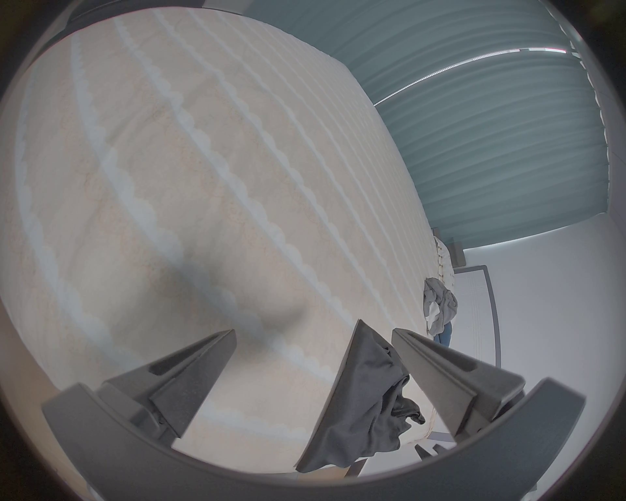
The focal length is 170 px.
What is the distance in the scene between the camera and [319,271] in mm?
197

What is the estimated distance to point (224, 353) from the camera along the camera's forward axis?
0.254ft

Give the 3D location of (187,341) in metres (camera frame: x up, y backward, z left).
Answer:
(-0.060, -0.090, 0.083)

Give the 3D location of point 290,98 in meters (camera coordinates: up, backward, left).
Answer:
(0.253, -0.221, 0.035)

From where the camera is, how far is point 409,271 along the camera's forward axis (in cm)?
46.7

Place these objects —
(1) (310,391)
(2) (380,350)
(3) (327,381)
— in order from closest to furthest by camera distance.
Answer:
1. (1) (310,391)
2. (3) (327,381)
3. (2) (380,350)

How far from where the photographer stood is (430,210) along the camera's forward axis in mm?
1436

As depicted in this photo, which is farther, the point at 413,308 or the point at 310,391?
the point at 413,308

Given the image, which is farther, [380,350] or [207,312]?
[380,350]

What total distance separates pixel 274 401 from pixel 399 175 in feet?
2.780

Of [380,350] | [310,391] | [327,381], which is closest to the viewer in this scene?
[310,391]

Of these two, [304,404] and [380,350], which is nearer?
[304,404]

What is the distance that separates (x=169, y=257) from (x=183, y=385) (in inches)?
3.31

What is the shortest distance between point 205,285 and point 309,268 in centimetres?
10.9

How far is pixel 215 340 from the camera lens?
0.239 ft

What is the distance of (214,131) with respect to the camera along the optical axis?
0.423 feet

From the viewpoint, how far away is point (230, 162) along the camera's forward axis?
0.139 meters

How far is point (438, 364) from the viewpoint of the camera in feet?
0.166

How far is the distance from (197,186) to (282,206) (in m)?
0.086

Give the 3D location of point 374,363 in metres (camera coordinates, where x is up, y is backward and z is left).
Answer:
(-0.166, -0.215, -0.093)

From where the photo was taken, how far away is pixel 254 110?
0.165 meters

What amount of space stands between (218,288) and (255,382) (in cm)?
8.4

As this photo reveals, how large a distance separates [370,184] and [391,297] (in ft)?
0.846
